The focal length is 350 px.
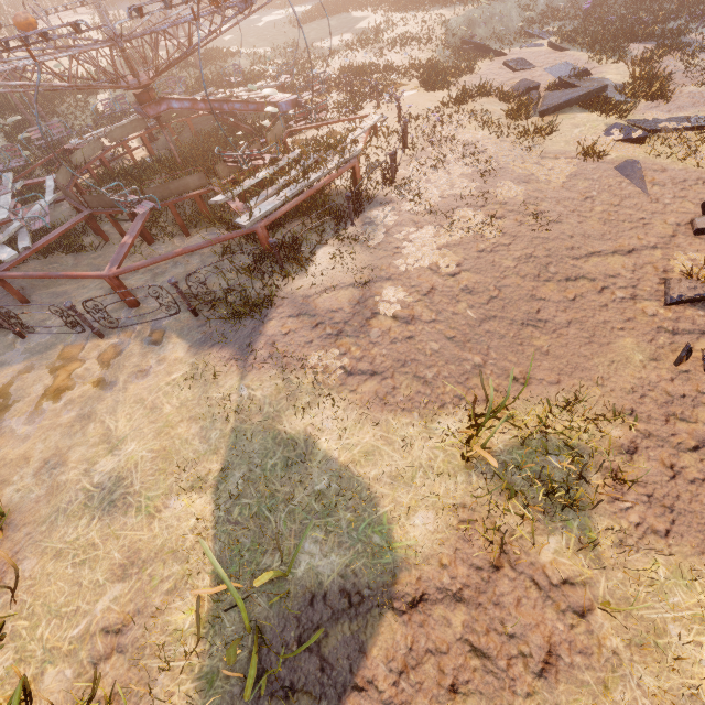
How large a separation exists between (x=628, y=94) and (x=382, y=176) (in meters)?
8.65

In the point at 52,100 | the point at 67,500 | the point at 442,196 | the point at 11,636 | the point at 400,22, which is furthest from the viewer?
the point at 400,22

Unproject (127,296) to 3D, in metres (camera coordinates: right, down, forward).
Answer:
(-4.78, -1.18, 7.48)

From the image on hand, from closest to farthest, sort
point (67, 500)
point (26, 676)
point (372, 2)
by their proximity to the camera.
1. point (26, 676)
2. point (67, 500)
3. point (372, 2)

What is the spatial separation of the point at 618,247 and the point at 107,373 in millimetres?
9972

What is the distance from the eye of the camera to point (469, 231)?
7.08m

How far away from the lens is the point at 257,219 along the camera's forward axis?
7.43 meters

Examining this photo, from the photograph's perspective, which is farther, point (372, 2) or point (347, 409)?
point (372, 2)

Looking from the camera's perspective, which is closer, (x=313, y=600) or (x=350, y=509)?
(x=313, y=600)

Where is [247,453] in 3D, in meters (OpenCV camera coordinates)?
(-1.46, 1.40, 4.91)

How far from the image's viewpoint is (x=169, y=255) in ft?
23.6

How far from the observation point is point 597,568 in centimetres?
365

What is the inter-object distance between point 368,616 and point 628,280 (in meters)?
6.66

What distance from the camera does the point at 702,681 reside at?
120 inches

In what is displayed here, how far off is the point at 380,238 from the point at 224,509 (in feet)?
19.0

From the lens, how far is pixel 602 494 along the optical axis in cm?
406

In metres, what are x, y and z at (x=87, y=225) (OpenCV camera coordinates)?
(-8.39, -4.03, 11.16)

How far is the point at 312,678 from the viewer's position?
11.1 feet

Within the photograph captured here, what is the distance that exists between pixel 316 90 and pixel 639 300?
10.00 metres

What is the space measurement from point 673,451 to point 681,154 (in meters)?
8.05

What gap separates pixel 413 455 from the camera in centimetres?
473

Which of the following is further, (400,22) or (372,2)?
(372,2)

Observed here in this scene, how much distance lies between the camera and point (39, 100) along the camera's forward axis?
17922mm
